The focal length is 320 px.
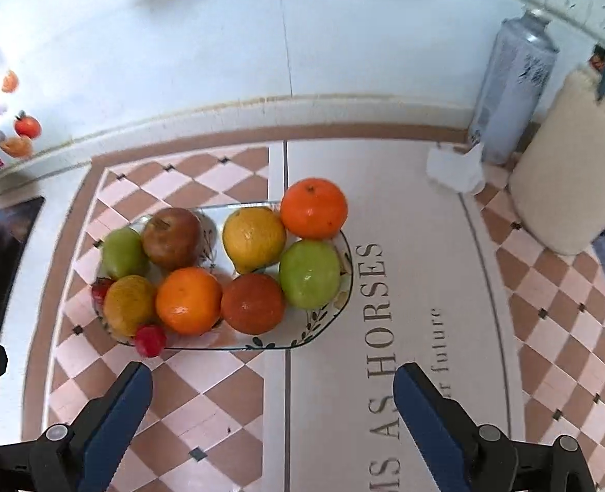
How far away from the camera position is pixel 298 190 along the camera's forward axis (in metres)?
0.291

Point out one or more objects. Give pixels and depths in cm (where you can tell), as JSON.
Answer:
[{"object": "glass plate", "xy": [274, 343]}, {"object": "spray can", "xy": [514, 87], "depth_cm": 30.3}, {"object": "crumpled tissue", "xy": [455, 167], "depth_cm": 39.3}, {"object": "brown apple", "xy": [172, 238], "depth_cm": 28.8}, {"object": "cream holder", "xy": [578, 190]}]

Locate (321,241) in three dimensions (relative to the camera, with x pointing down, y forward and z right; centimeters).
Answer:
(-0.4, 28.7, 1.7)

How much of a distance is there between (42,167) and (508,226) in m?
0.774

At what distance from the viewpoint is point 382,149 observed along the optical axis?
1.402ft

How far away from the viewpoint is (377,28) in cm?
33.0

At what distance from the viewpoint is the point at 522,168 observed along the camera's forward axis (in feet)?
1.151

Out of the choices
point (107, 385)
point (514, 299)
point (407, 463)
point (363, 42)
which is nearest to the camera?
point (407, 463)

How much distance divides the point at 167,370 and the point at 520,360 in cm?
37.8

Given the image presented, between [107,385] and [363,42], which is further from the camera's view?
[363,42]

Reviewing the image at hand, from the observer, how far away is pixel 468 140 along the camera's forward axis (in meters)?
0.437

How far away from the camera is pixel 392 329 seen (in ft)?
0.981

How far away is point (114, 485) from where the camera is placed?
213 millimetres

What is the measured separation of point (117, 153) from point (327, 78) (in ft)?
1.164

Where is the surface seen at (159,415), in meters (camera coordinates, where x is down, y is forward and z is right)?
(0.165, 0.257, -0.138)

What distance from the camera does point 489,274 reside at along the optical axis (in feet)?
1.068

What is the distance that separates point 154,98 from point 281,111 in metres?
0.189

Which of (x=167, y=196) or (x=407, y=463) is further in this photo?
(x=167, y=196)
